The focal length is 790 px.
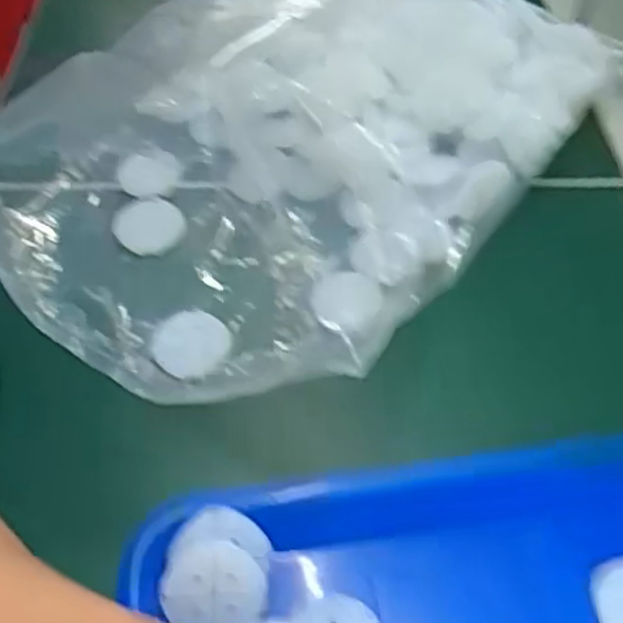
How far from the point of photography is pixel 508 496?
0.318 m

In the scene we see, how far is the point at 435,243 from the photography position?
0.422 metres

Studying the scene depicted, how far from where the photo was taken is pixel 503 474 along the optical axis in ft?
1.041

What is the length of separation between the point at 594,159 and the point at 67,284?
0.315 m

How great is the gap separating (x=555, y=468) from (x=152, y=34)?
0.362 metres

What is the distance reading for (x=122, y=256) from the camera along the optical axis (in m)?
0.439

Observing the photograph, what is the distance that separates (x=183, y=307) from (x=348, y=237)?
10.1 cm

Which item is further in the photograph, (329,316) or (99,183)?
(99,183)

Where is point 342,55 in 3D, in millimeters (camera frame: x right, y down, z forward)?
(19, -152, 462)

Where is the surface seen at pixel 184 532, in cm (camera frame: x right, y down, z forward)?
(-4.7, 8.1, 29.8)

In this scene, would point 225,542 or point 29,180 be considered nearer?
point 225,542

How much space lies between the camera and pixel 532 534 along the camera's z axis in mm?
318

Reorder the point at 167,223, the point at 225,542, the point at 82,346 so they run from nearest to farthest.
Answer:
1. the point at 225,542
2. the point at 82,346
3. the point at 167,223

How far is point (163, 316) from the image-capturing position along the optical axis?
0.406 m

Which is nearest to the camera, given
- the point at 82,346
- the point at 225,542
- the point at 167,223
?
the point at 225,542

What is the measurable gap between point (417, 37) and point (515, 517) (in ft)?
0.952

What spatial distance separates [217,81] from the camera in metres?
0.494

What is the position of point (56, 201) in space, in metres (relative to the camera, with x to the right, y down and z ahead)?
(-0.150, -0.065, 0.463)

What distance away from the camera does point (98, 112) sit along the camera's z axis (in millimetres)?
496

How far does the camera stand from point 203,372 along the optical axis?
38.0 centimetres

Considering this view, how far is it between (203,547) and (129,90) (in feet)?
1.027

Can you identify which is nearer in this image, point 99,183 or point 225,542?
point 225,542

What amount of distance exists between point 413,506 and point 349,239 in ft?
0.562
